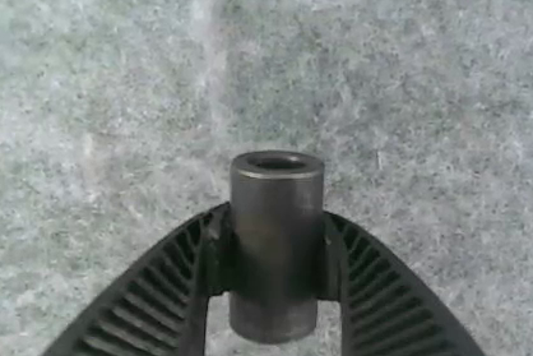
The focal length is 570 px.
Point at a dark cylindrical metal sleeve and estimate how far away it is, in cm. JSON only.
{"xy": [274, 198], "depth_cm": 11.6}
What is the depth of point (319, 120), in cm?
15.7
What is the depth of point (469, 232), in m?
0.159
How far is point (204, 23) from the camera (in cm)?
15.5
